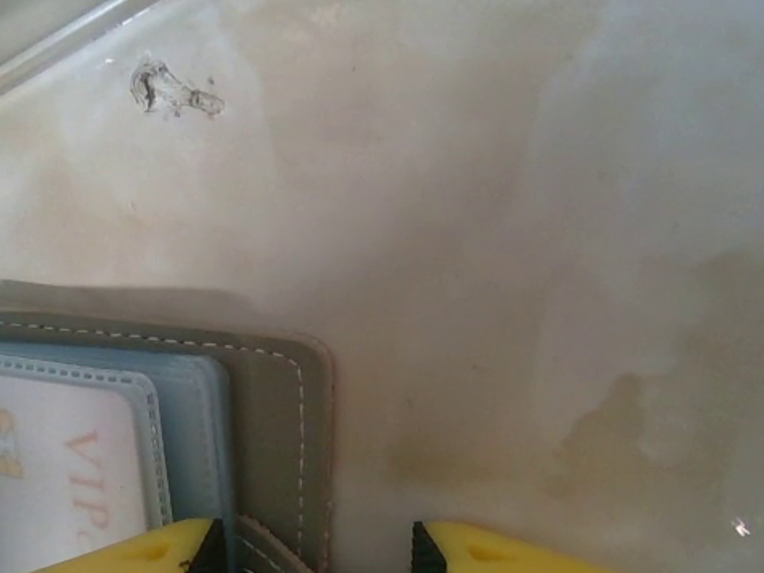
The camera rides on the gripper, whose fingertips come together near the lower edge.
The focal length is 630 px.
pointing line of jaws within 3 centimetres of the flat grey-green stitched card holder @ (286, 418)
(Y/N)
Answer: Y
